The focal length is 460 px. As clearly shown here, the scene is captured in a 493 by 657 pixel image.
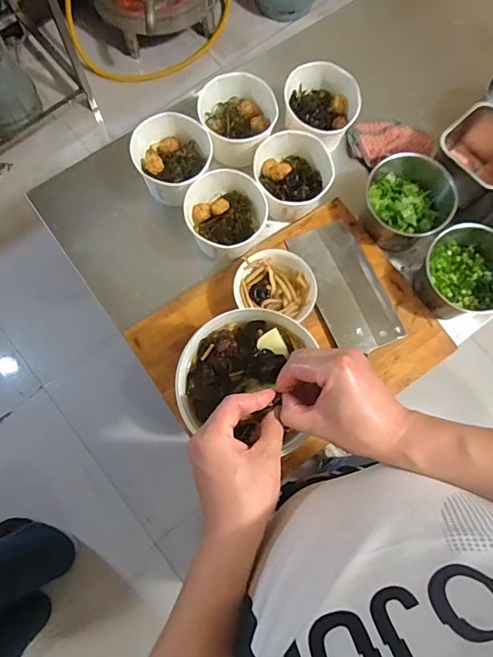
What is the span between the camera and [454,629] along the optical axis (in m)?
0.239

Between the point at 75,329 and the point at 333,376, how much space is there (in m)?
1.211

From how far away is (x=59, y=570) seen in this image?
128.1 cm

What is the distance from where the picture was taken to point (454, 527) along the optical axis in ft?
0.986

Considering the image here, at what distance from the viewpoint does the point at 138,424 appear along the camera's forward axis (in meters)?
1.430

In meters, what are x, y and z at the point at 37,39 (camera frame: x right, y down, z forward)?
(-0.768, -1.057, 1.687)

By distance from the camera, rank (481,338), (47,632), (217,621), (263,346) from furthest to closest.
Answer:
(481,338) > (47,632) > (263,346) > (217,621)

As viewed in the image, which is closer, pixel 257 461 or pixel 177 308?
pixel 257 461

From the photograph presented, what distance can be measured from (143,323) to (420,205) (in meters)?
0.465

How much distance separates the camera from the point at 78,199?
0.727 meters

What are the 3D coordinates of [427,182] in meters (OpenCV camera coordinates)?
(0.290, -0.233, 0.738)

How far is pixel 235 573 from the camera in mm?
371

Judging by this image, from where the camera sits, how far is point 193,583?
1.207ft

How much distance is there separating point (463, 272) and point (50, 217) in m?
0.650

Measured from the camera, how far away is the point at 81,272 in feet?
2.335

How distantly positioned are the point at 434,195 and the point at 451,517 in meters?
0.561

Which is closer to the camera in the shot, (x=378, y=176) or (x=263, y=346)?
(x=263, y=346)

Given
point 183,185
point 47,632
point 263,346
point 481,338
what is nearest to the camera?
point 263,346

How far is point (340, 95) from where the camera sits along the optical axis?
736 mm

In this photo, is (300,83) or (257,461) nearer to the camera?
(257,461)

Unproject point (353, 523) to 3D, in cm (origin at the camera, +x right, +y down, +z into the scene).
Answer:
(8.0, 14.7, 33.9)

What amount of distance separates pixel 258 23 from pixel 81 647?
7.458ft

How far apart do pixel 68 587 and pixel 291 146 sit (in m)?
1.357
